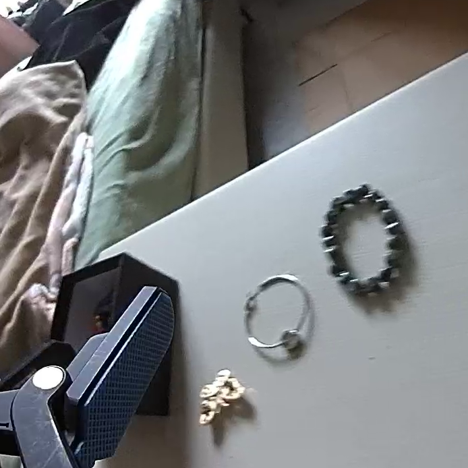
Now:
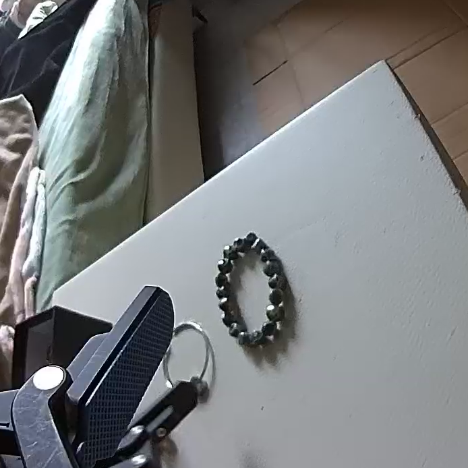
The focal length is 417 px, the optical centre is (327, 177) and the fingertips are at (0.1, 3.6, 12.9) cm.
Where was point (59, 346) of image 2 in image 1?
[121, 294]
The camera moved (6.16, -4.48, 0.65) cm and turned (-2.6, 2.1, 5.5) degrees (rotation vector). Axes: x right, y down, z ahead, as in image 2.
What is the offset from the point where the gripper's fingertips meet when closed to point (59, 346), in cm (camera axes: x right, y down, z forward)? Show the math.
In image 1: (121, 294)
Lens distortion: too large to triangulate
Depth by eye: about 25.5 cm
Right of the camera: about -20.9 cm
Down from the camera: about 13.2 cm
Offset = (right, down, depth) - fingertips = (-20.9, 13.2, 25.5) - (0.1, 3.6, 12.9) = (-21.0, 9.6, 12.6) cm
Between the fingers? no
